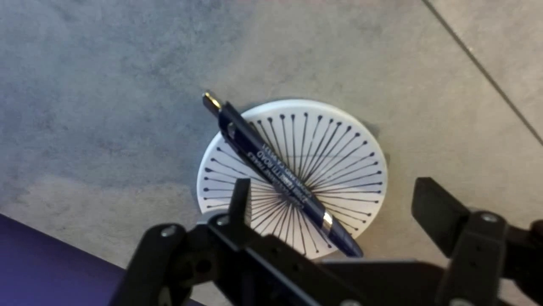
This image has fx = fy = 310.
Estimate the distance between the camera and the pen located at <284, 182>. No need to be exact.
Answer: 16 centimeters
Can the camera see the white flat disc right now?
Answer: yes
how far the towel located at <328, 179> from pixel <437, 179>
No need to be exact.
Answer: not in view
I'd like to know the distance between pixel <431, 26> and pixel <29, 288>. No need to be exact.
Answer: 25 centimeters
